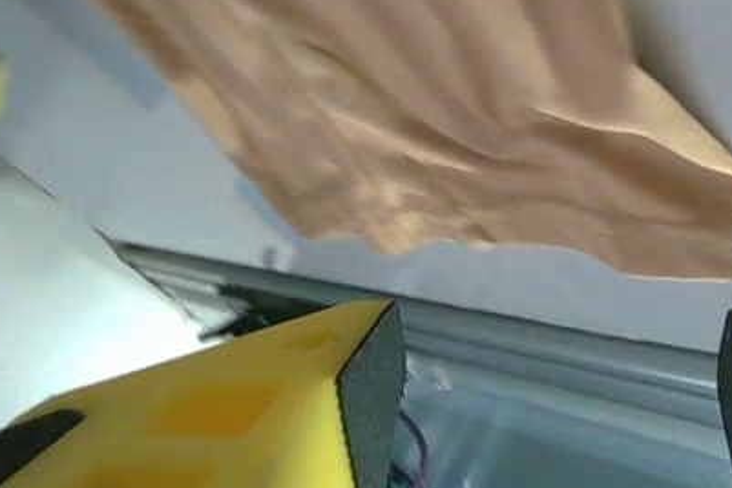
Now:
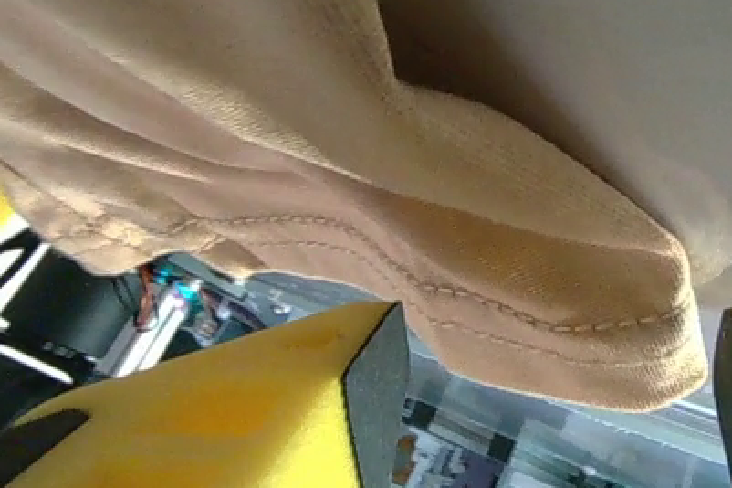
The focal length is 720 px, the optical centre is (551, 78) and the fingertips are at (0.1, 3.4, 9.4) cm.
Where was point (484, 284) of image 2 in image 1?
[645, 206]
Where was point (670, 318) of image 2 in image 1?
out of view
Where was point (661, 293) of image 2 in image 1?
out of view
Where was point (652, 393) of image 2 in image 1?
out of view
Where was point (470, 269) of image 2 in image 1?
[637, 198]
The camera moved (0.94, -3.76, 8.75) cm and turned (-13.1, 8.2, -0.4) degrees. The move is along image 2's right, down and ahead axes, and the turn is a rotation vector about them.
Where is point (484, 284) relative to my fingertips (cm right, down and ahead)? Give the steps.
Same point in image 1: (645, 206)
Lens distortion: small
Corrected for the turn = (645, 206) rotated by (13.1, -8.2, 0.4) degrees = (540, 40)
Parallax in y = 40 - 284 = -244 px
Pixels from centre = 40 - 78 = -38 px
Depth = (focal length × move down - pixels from centre × move ahead) / parallax = (720 × (-3.76) - (-38) × 8.75) / (-244) = (-2707.2 - (-332.5)) / (-244) = -2374.7 / (-244) = 9.7 cm
Right of the camera = (x - centre x) × depth / focal length = (484 - 551) × 9.7 / 720 = -0.9 cm
Down from the camera = (y - centre y) × depth / focal length = (284 - 78) × 9.7 / 720 = 2.8 cm
From the fingertips = (right, down, depth) - fingertips = (-0.9, 2.8, 9.7) - (0.1, 3.4, 9.4) = (-1.0, -0.6, 0.3) cm
Between the fingers? maybe
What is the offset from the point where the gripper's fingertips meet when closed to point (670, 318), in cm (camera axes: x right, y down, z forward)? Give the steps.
Same point in image 1: out of view, so can't triangulate
Depth ≈ 10.0 cm
Right of the camera = (x - centre x) × depth / focal length = (670 - 551) × 10.0 / 720 = 1.7 cm
Down from the camera = (y - centre y) × depth / focal length = (318 - 78) × 10.0 / 720 = 3.3 cm
From the fingertips = (right, down, depth) - fingertips = (1.7, 3.3, 10.0) - (0.1, 3.4, 9.4) = (1.6, -0.1, 0.6) cm
Between the fingers? maybe
